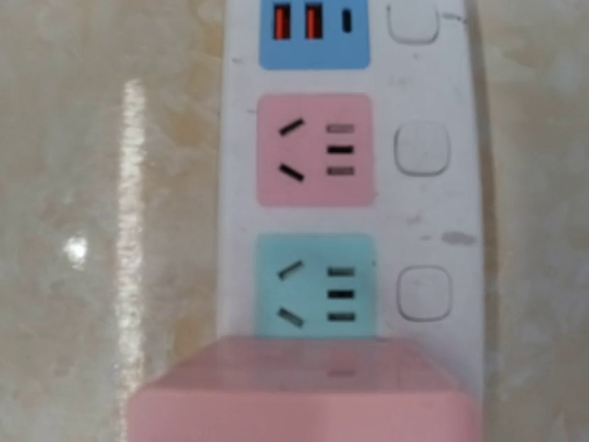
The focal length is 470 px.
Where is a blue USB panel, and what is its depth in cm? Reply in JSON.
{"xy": [313, 32], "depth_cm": 13.6}
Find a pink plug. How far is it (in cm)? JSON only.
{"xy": [304, 394], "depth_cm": 7.0}
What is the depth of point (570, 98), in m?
0.158
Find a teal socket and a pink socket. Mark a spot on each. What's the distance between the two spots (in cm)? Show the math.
Teal socket: pixel (316, 287), depth ≈ 12.9 cm
Pink socket: pixel (316, 150), depth ≈ 13.2 cm
Difference across the image ≈ 3.8 cm
Depth difference = 13.2 - 12.9 = 0.3 cm
Distance = sqrt(difference across the image^2 + depth difference^2) = sqrt(3.8^2 + 0.3^2) = 3.8 cm
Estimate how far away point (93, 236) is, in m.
0.161
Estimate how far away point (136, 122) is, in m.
0.164
